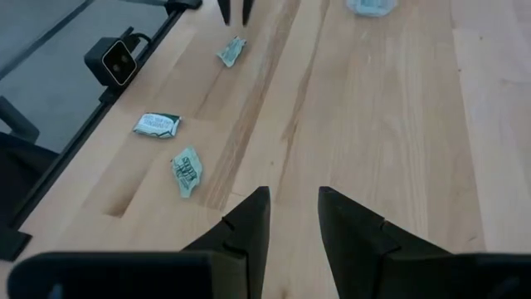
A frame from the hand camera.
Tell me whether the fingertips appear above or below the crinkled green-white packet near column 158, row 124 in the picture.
below
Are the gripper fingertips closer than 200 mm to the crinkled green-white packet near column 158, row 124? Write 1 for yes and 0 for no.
0
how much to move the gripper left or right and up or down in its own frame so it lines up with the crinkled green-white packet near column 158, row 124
136 mm left, 24 mm down
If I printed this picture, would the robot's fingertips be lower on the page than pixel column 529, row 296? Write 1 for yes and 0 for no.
0
